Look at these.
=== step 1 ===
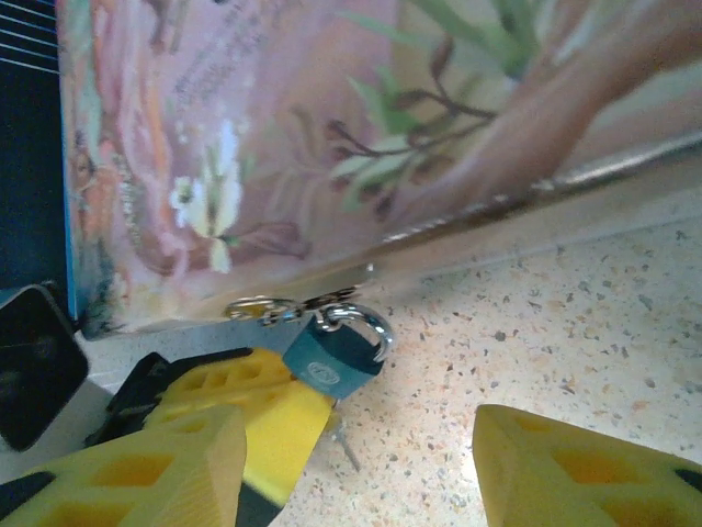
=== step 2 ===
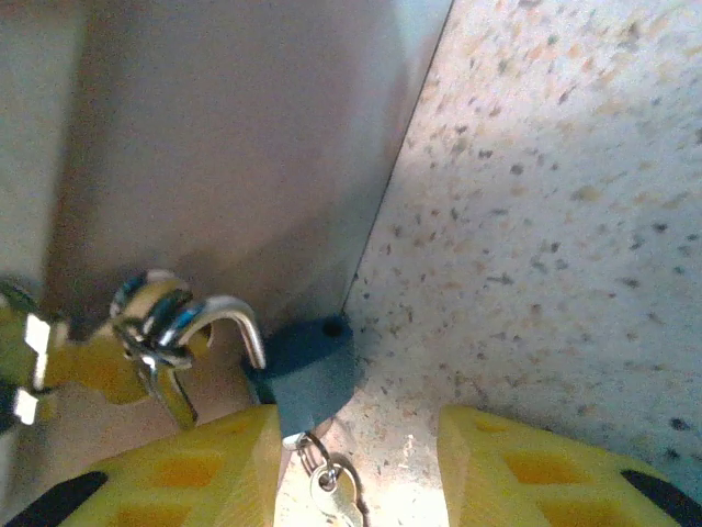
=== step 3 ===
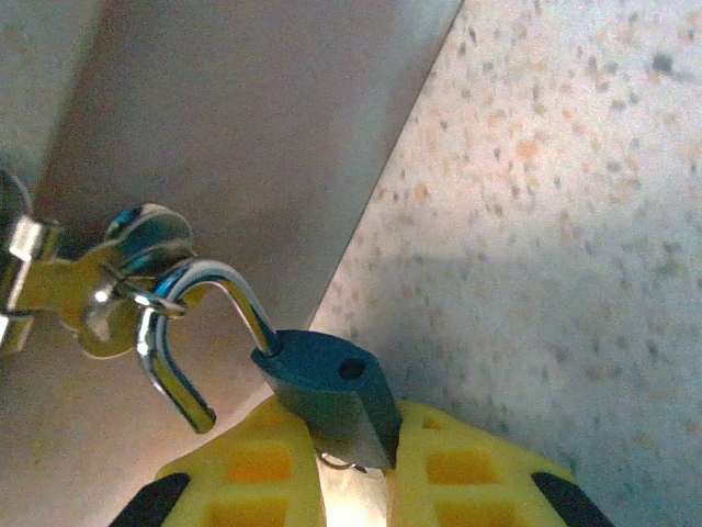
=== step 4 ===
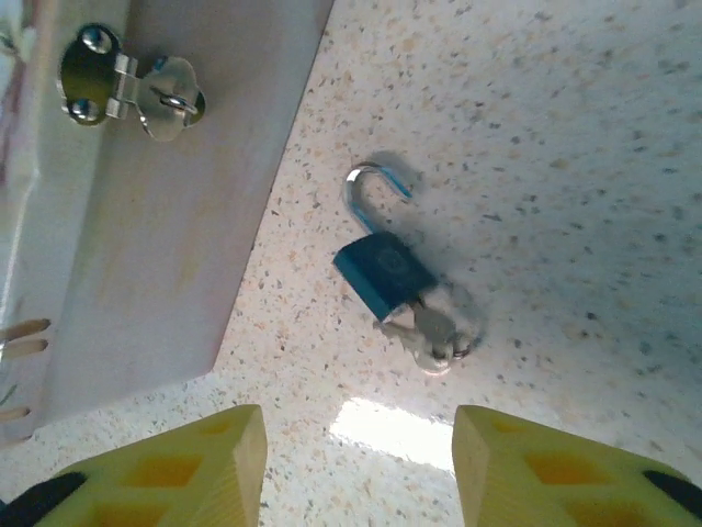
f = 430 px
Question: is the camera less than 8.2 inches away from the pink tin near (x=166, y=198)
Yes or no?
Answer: Yes

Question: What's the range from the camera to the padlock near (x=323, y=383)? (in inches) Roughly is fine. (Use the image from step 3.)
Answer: 3 inches

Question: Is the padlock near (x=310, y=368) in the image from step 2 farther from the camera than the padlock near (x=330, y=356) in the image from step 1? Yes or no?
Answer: No

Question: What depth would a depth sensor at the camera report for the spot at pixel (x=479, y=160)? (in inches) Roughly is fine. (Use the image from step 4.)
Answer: 5 inches

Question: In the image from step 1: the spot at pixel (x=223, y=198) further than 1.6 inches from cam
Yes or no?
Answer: Yes

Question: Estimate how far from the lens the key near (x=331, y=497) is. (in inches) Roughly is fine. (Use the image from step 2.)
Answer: 5 inches

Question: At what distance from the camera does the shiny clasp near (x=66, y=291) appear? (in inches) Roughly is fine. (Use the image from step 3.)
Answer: 2 inches

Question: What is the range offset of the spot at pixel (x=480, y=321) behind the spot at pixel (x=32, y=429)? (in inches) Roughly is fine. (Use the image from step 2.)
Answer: 1 inch

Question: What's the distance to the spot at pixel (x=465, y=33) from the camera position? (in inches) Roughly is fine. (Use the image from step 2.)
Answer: 4 inches

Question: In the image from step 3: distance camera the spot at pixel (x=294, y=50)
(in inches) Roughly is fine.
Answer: 3 inches

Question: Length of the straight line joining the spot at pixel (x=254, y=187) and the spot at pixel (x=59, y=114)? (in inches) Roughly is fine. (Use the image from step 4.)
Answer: 3 inches

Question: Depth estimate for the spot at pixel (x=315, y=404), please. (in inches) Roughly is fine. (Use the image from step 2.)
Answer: 4 inches

